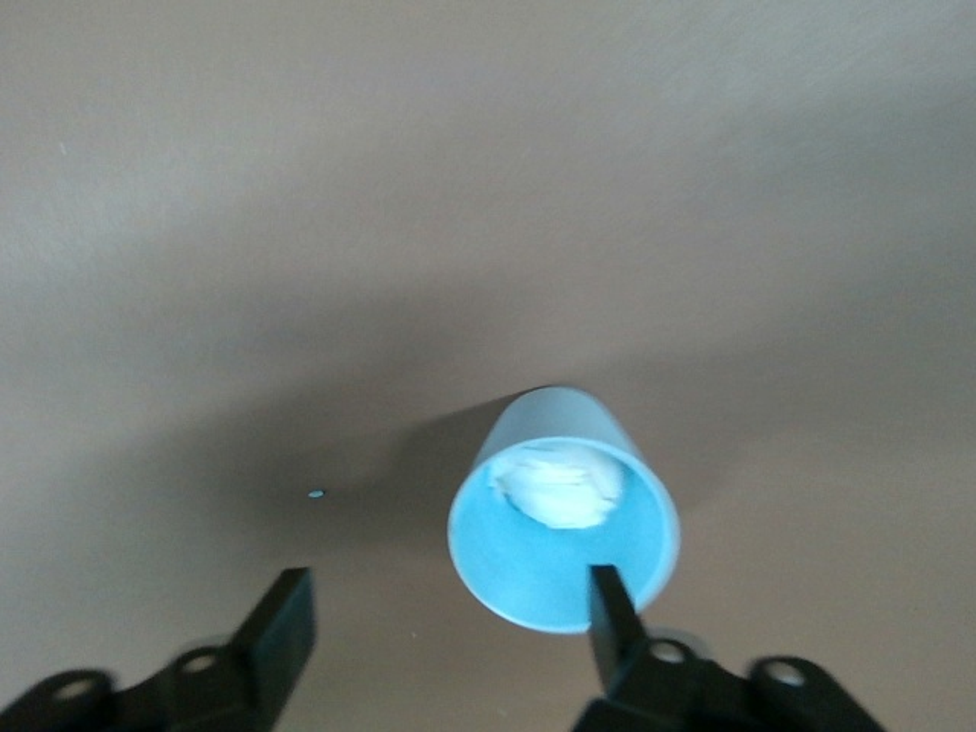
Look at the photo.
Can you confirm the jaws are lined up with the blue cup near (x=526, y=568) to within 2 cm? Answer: No.
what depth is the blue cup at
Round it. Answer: 23 cm.
